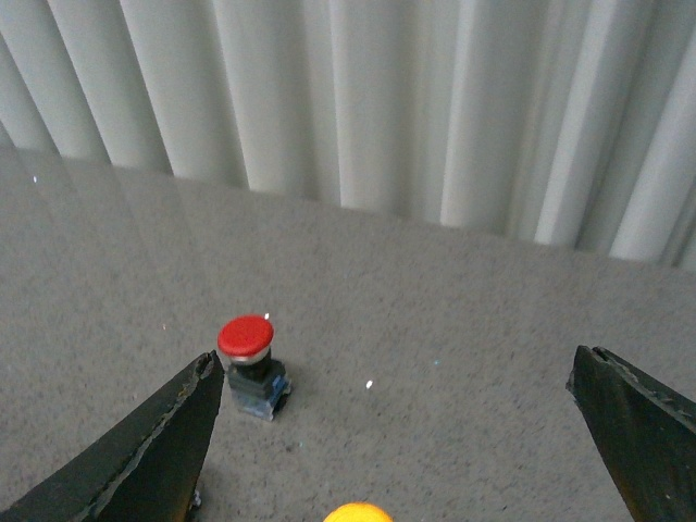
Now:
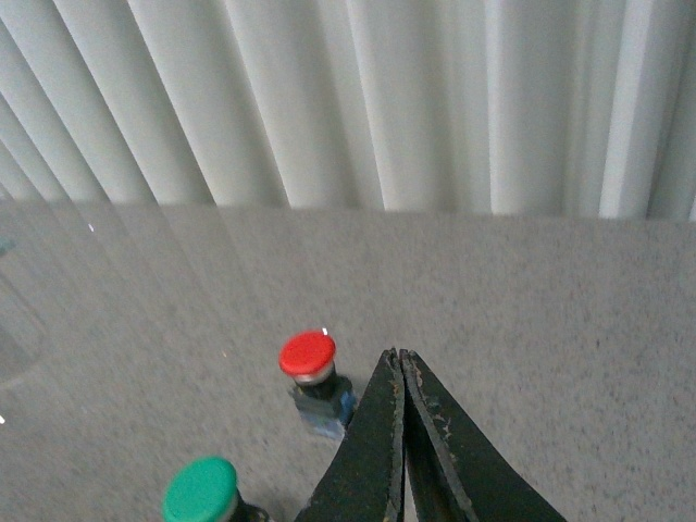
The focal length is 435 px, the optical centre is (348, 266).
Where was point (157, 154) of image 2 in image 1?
[117, 115]
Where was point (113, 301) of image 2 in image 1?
[52, 260]
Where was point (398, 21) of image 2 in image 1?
[377, 27]
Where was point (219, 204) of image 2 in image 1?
[177, 176]
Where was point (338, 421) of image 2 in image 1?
[268, 402]
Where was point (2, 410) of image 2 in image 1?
out of view
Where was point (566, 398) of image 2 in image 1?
[476, 401]
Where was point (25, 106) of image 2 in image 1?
out of view
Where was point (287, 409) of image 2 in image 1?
hidden
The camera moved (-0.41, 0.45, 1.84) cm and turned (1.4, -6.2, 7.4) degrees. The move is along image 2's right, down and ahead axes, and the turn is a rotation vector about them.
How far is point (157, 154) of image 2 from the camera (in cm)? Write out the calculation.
In image 1: (117, 115)
Lens distortion: small
Without the rotation = (117, 115) rotated by (-1.4, 6.2, -7.4) degrees = (160, 160)
Parallax in y = 160 - 154 = 6 px, too small to triangulate
Estimated depth ≈ 71.7 cm
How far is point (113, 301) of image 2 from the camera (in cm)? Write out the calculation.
In image 1: (52, 260)
Lens distortion: small
Without the rotation = (52, 260) rotated by (-1.4, 6.2, -7.4) degrees = (118, 304)
Parallax in x = 118 - 113 = 5 px, too small to triangulate
Estimated depth ≈ 55.5 cm
